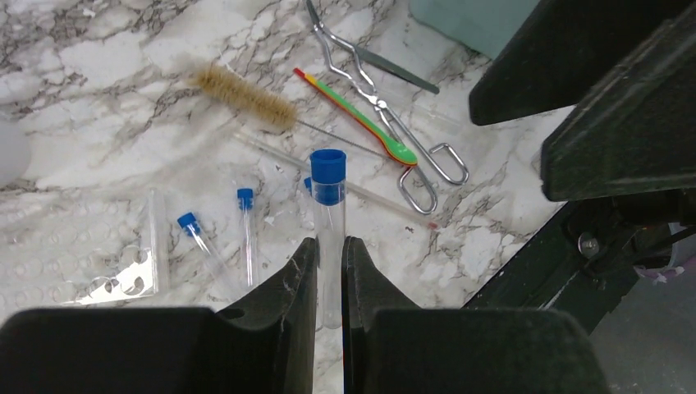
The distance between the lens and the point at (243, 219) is 29.7 centimeters.
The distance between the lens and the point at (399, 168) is 34.9 centimeters.
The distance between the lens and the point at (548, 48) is 12.4 centimeters.
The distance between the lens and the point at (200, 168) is 29.3 centimeters.
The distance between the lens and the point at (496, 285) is 36.2 centimeters.
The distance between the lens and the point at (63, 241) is 25.6 centimeters.
